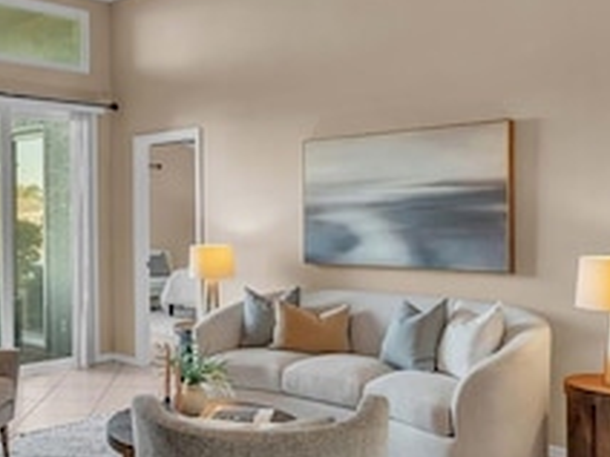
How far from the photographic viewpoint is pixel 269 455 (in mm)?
2021

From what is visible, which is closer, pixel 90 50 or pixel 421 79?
pixel 421 79

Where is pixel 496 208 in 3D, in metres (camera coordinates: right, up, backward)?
(1.07, 0.12, -4.74)

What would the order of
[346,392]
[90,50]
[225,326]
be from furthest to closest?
1. [90,50]
2. [225,326]
3. [346,392]

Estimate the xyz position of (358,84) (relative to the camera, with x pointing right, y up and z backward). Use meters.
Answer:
(0.32, 0.99, -5.42)

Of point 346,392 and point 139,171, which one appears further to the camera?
point 139,171

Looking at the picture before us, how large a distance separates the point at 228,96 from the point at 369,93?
135cm

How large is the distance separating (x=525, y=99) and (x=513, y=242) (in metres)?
0.83

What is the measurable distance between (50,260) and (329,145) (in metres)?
2.91

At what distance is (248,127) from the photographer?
6.08 metres

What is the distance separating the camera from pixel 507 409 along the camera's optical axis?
3935 millimetres

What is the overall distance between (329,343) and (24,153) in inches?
129

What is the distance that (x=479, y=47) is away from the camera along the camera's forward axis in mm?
4864

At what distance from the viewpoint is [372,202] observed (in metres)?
5.28

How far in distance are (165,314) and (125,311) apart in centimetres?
310

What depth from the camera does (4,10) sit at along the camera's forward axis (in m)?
6.18

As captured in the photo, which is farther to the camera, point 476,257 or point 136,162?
point 136,162

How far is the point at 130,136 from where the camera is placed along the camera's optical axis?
6.94 m

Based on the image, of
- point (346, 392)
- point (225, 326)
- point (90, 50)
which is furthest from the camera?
point (90, 50)

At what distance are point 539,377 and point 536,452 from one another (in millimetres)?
372

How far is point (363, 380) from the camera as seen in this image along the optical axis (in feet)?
14.7

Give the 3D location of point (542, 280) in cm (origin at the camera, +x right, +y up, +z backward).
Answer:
(130, -29, -466)

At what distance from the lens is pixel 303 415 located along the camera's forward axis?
182 inches
